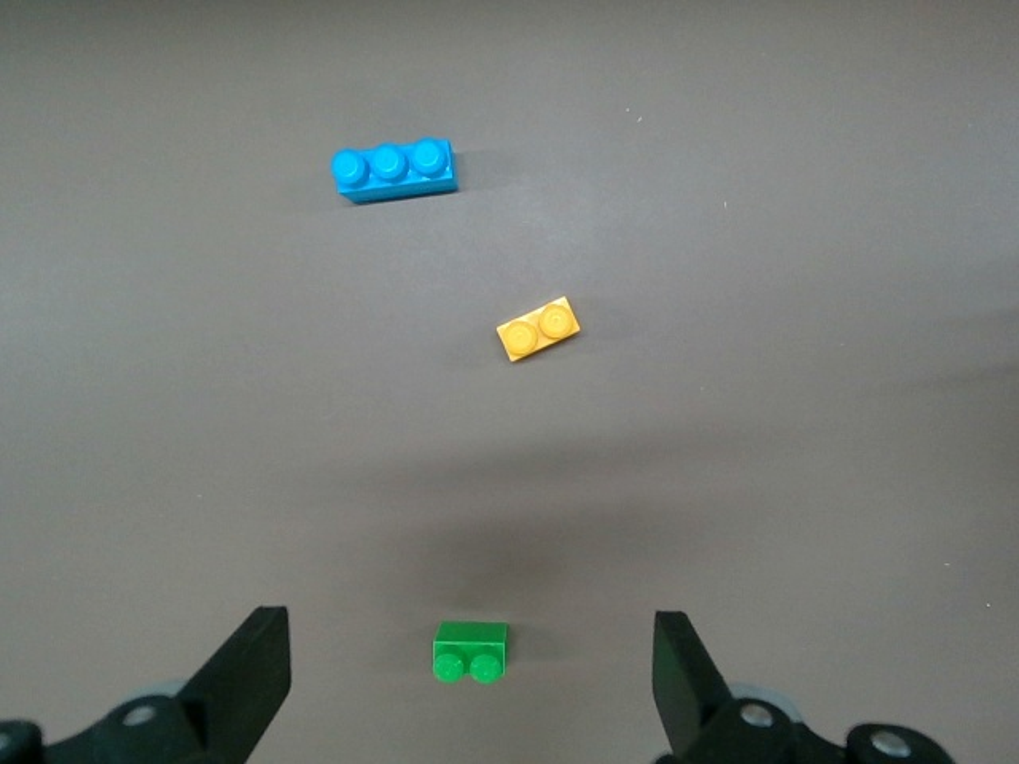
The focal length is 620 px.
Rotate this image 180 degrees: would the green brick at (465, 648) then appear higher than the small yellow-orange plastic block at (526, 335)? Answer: Yes.
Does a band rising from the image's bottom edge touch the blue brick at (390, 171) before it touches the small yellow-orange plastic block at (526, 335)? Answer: No.
